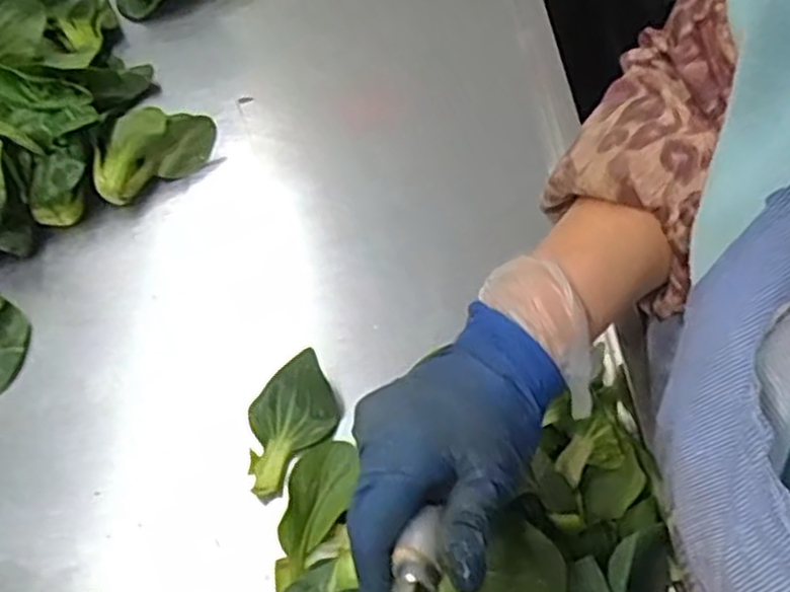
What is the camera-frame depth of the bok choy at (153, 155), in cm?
60.0
